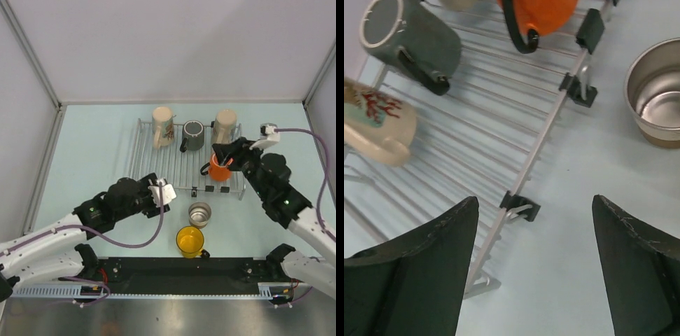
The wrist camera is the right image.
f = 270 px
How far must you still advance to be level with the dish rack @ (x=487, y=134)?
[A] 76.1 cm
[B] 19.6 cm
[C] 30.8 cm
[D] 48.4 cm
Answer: [B]
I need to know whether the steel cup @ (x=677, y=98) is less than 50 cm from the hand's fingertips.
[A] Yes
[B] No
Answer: [A]
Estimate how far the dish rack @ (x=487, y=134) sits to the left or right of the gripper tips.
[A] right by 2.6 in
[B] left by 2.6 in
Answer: [B]
